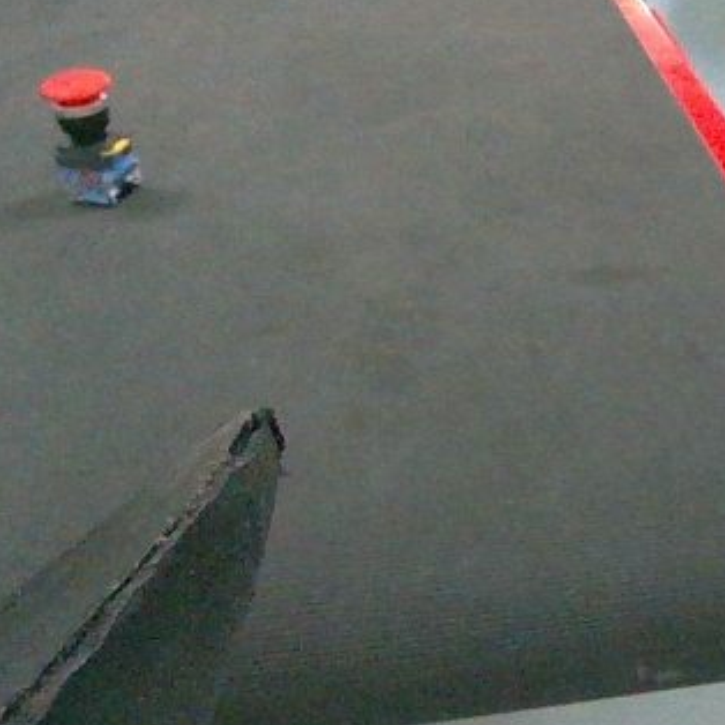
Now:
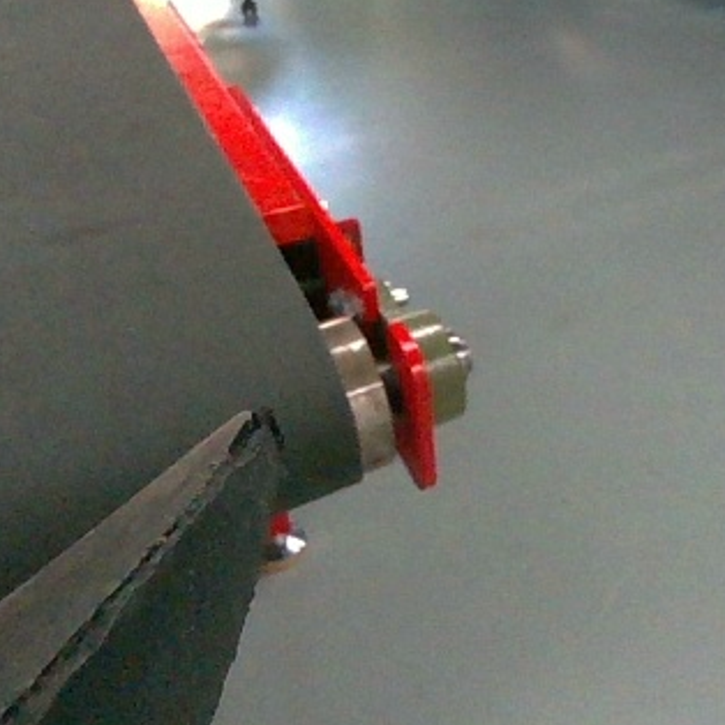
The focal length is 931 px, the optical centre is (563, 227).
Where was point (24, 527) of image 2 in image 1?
[574, 631]
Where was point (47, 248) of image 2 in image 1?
[574, 285]
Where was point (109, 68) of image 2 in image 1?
[604, 80]
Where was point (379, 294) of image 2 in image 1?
out of view
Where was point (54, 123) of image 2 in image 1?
[559, 135]
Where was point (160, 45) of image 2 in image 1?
[653, 60]
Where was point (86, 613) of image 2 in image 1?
on the gripper
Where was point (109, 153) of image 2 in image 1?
[619, 181]
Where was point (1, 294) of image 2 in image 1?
[536, 332]
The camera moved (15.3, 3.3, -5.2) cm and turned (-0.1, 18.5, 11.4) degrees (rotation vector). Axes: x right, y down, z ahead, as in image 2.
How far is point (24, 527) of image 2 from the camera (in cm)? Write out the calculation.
Match in image 1: (574, 631)
Lens distortion: small
Corrected for the turn = (574, 631) rotated by (0.1, -18.5, -11.4) degrees = (351, 663)
Disparity in x = 351 − 24 = 327 px
Pixels from centre = 351 − 563 = -212 px
Depth = (focal length × move right − pixels from centre × move ahead) / disparity = (931 × 15.3 − (-212) × (-5.2)) / 327 = (14244.3 − 1102.4) / 327 = 13141.9 / 327 = 40.2 cm
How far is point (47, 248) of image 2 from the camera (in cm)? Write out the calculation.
Match in image 1: (574, 285)
Lens distortion: small
Corrected for the turn = (574, 285) rotated by (0.1, -18.5, -11.4) degrees = (278, 314)
Disparity in x = 278 − 47 = 231 px
Pixels from centre = 278 − 563 = -285 px
Depth = (focal length × move right − pixels from centre × move ahead) / disparity = (931 × 15.3 − (-285) × (-5.2)) / 231 = (14244.3 − 1482) / 231 = 12762.3 / 231 = 55.2 cm
